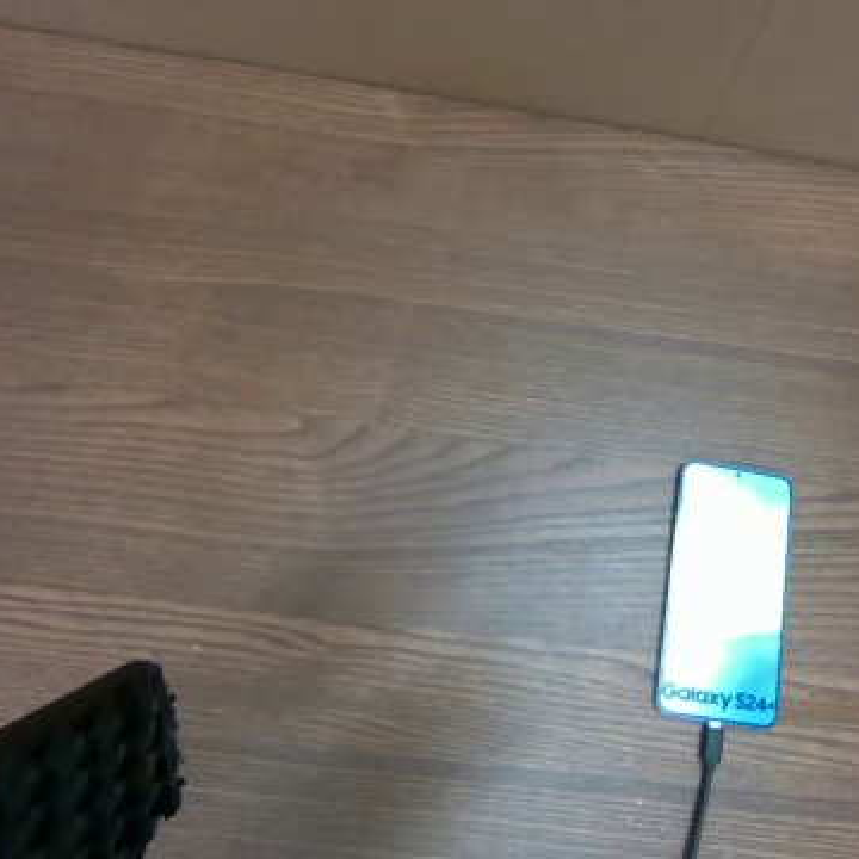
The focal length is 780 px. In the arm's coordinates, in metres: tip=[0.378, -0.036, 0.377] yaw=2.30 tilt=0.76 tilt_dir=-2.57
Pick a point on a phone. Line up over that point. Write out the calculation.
Phone: at (728, 552)
Where the gripper would land: (448, 671)
Error right in the image ≈ 0.174 m
Error up in the image ≈ 0.074 m
Image right, in the arm's axes = (cos(yaw), sin(yaw)) = (cos(2.30), sin(2.30)) = (-0.666, 0.746)
Image up, in the arm's axes = (-sin(yaw), cos(yaw)) = (-0.746, -0.666)
Move = error right × image right + error up × image up = 0.174 × (-0.666, 0.746) + 0.074 × (-0.746, -0.666) = (-0.171, 0.081) m
Target = tip + move = (0.378, -0.036) + (-0.171, 0.081) = (0.207, 0.045) m
Length of the move = √((-0.171)² + 0.081²) = 0.189 m
Lined up to begin with (within 0.02 m)? 0.189 ≥ 0.02, so no
